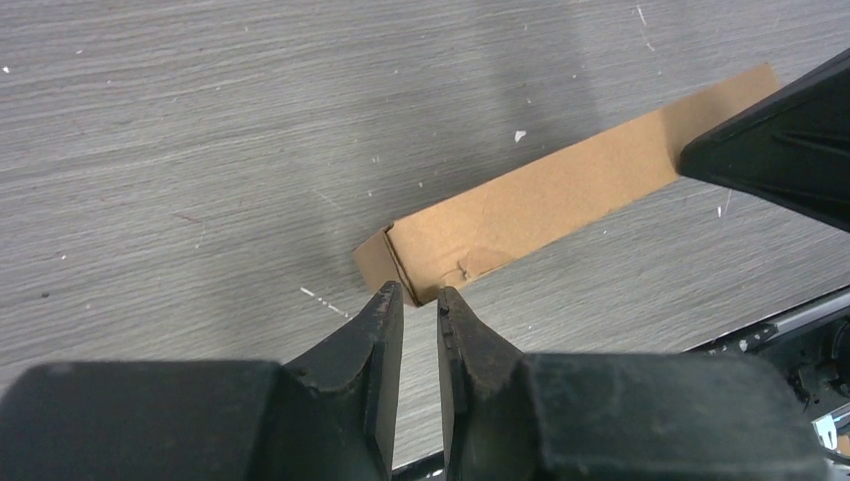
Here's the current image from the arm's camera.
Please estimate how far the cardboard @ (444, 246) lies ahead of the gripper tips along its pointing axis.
1.6 centimeters
